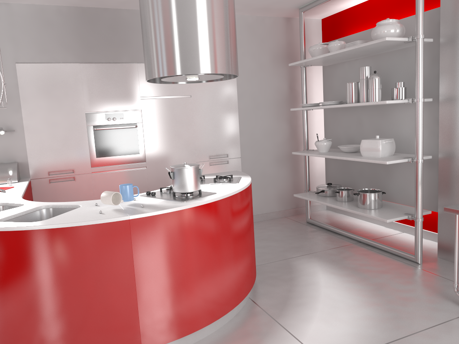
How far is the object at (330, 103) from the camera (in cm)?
417.8
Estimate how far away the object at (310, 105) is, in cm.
453.0
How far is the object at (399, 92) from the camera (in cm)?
355.2
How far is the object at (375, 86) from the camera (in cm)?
355.5
